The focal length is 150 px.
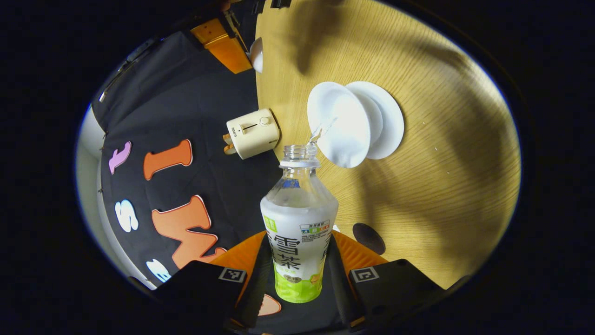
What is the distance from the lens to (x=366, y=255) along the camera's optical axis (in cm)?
8.7

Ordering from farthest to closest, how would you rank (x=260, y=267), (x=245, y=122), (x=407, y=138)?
1. (x=245, y=122)
2. (x=407, y=138)
3. (x=260, y=267)

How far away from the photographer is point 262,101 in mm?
514

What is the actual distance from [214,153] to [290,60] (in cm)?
46.2

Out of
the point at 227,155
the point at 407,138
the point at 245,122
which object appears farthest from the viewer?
the point at 227,155

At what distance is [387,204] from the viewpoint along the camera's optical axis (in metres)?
0.167

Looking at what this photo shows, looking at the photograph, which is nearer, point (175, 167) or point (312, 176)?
point (312, 176)

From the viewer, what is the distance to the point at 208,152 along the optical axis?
1.634ft

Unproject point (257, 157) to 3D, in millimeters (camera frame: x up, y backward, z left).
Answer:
(60, -613, 172)

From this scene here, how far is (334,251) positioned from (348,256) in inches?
0.53

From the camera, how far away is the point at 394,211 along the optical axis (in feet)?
0.515

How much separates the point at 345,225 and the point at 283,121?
0.359 meters

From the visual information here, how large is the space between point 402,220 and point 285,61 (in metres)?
0.376

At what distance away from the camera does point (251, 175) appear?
579 millimetres

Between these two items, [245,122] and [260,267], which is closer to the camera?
[260,267]

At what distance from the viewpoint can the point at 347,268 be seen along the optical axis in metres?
0.076

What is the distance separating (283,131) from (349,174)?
11.55 inches

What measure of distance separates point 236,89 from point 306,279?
0.747 metres

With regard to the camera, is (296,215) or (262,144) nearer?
(296,215)

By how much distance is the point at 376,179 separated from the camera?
0.572 ft

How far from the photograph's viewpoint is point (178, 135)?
0.436 meters

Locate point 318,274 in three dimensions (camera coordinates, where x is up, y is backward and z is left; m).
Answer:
(-0.116, -0.110, -0.020)

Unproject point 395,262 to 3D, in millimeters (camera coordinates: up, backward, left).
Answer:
(-68, -63, -64)
